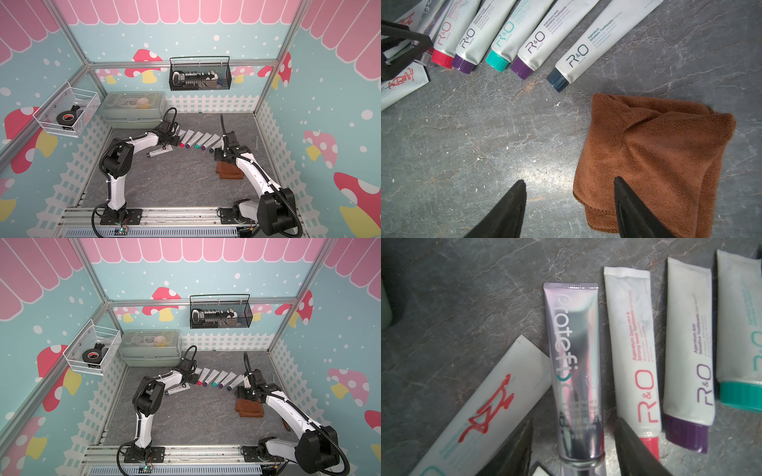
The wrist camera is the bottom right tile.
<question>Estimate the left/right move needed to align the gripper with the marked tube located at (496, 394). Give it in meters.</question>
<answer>Left 0.059 m.</answer>
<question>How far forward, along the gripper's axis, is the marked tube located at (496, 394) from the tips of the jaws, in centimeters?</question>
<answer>1.7 cm.</answer>
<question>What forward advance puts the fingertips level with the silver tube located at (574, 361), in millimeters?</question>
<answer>27 mm.</answer>
